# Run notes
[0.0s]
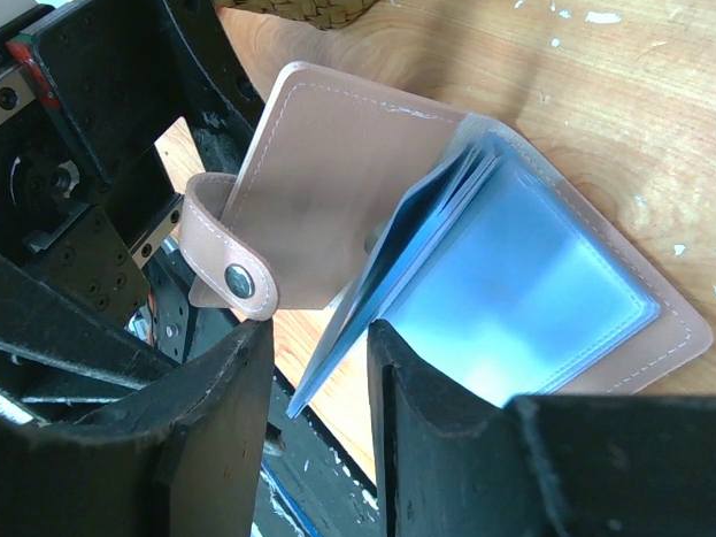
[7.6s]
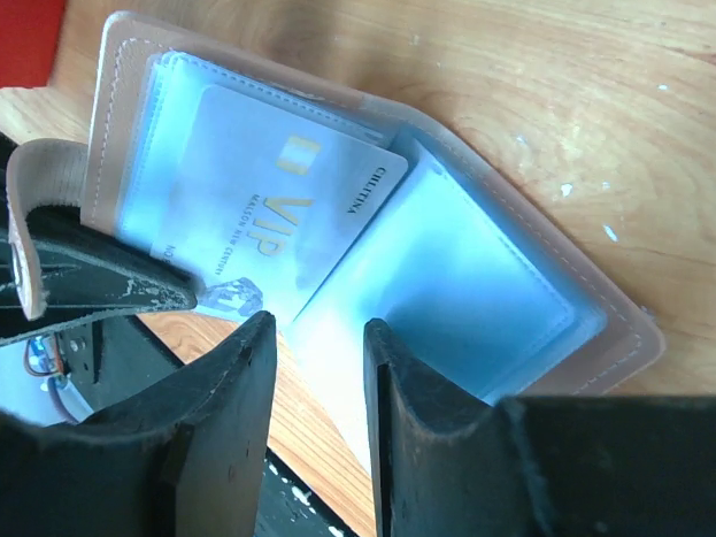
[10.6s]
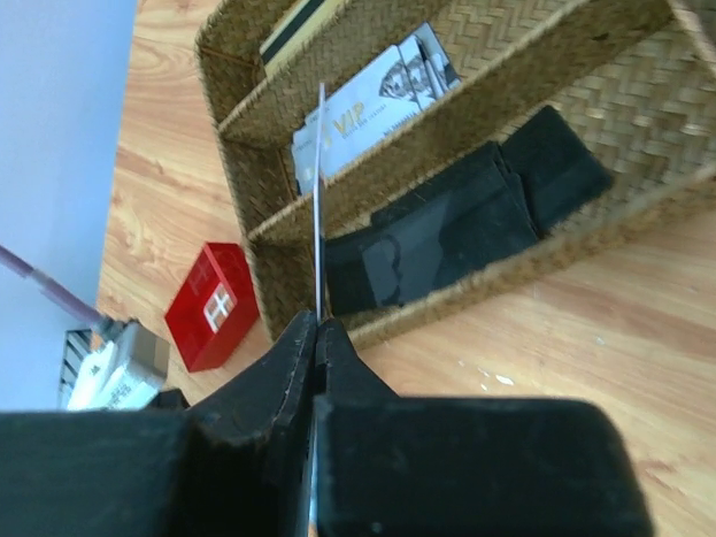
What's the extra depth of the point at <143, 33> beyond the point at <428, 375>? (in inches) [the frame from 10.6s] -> about 9.2in
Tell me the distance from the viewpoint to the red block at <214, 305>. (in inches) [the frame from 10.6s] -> about 16.4in
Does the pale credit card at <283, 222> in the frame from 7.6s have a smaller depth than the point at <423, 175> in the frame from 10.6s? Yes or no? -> yes
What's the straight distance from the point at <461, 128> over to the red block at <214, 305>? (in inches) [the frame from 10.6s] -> about 10.2in
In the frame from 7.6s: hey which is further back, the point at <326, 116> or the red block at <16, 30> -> the red block at <16, 30>
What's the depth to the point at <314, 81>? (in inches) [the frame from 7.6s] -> about 4.5in
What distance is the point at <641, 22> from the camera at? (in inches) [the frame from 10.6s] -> about 8.5in
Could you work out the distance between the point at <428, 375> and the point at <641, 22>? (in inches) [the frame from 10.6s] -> about 8.3in
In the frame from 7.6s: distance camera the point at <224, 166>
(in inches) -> about 4.8in
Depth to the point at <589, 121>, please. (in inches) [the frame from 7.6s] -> about 4.4in
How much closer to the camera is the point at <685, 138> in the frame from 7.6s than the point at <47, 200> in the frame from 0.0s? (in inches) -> 1.7in
